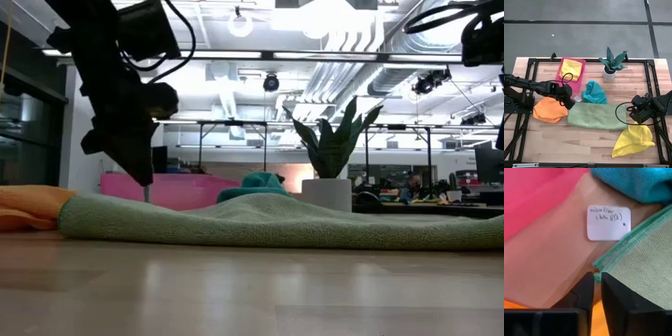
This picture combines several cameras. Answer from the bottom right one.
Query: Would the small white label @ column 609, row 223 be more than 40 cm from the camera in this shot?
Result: no
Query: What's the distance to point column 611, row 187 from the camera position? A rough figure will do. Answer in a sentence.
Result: The distance from the camera to point column 611, row 187 is 17 cm.
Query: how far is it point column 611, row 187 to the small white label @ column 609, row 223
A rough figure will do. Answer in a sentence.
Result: A string stretched from point column 611, row 187 to the small white label @ column 609, row 223 would measure 4 cm.
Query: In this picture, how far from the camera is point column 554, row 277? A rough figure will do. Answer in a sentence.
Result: The camera's distance to point column 554, row 277 comes out to 16 cm.
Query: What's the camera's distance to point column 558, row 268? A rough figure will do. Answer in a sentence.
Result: Seen from the camera, point column 558, row 268 lies at a depth of 16 cm.
